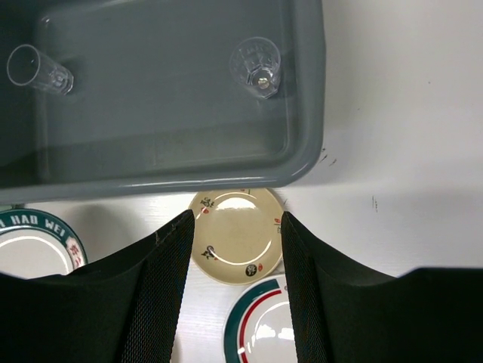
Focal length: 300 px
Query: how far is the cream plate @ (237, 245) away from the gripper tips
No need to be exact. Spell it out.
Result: Twenty-nine centimetres
